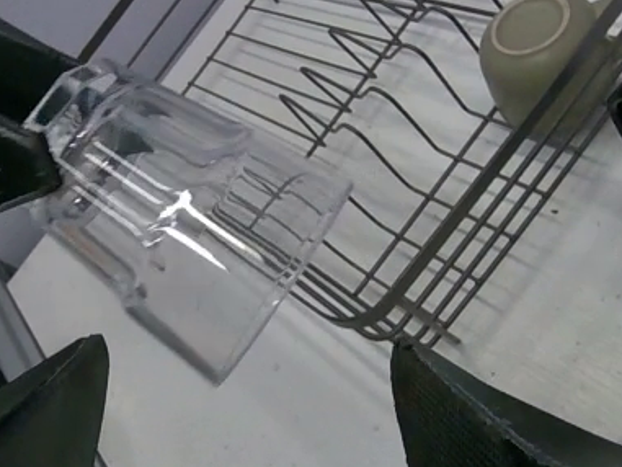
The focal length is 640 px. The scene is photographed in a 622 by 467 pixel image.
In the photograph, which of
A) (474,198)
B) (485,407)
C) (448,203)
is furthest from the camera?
(448,203)

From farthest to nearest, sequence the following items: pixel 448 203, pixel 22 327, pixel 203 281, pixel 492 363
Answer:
pixel 22 327, pixel 448 203, pixel 492 363, pixel 203 281

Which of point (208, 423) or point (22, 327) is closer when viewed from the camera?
point (208, 423)

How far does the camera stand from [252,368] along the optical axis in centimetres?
43.8

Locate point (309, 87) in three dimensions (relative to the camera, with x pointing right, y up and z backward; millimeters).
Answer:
(-2, 121, -542)

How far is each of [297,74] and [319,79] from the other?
27 mm

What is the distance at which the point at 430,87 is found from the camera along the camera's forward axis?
0.473m

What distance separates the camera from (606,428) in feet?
1.025

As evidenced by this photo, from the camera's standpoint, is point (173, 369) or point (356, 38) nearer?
point (173, 369)

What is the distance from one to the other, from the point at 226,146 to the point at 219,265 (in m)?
0.028

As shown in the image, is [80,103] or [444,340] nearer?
[80,103]

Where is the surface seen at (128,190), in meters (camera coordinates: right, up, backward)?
(-0.040, 0.010, -0.139)

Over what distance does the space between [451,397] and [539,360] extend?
0.253 metres

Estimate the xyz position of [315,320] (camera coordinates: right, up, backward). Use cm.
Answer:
(0.3, -5.8, -43.0)

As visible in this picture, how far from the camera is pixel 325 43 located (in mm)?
557

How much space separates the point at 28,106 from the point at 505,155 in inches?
7.54

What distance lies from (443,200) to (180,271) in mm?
303

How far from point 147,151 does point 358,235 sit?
310 millimetres

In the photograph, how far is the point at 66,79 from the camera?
5.95 inches

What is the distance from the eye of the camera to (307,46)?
0.567 meters

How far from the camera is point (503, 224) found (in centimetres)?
37.6

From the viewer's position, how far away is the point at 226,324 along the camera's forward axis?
5.64 inches

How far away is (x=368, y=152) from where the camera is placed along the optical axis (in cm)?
47.4
